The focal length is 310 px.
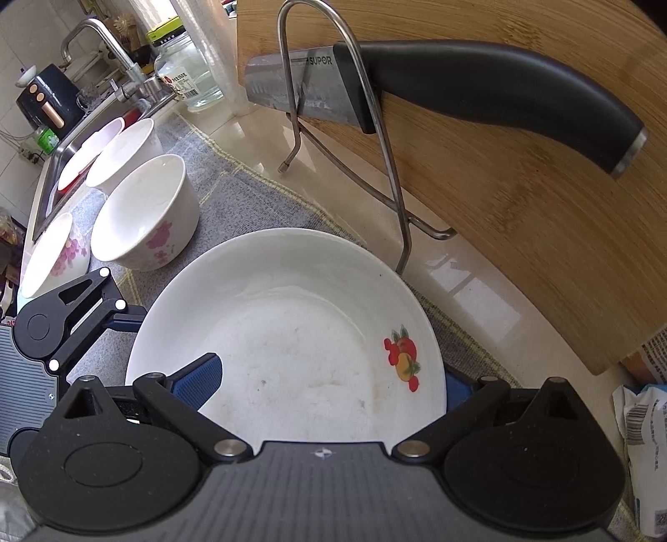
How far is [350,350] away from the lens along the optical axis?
0.145 meters

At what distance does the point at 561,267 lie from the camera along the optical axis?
8.8cm

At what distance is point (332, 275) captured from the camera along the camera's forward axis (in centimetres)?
14.9

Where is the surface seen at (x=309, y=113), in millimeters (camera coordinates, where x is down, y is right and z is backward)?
(-109, -10, -177)

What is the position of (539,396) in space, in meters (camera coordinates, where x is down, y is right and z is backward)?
(0.032, 0.061, -0.068)

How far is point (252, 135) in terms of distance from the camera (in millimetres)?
295

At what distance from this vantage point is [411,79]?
0.288 ft

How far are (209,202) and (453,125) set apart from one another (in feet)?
0.721

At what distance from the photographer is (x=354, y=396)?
0.136m

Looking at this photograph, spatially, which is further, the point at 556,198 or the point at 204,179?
the point at 204,179

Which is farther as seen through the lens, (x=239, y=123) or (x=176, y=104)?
(x=176, y=104)

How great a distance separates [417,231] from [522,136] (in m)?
0.114

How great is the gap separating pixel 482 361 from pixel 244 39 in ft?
1.019

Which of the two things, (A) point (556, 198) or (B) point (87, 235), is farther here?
(B) point (87, 235)

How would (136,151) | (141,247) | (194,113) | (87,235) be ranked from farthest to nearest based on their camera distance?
1. (194,113)
2. (87,235)
3. (136,151)
4. (141,247)

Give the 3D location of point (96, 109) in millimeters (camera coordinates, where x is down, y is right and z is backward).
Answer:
(-616, -811, -734)

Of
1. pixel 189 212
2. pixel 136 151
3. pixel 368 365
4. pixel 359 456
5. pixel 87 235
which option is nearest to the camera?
pixel 359 456

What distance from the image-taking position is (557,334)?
5.54 inches

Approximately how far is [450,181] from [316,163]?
153mm

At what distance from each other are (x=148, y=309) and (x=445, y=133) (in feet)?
0.785

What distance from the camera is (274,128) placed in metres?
0.291

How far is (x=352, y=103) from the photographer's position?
132 mm

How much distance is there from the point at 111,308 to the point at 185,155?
8.89 inches
